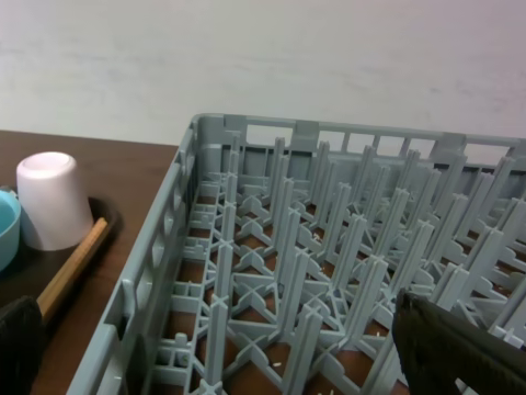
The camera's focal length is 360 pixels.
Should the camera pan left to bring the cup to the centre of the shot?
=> yes
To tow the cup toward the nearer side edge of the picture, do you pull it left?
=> yes
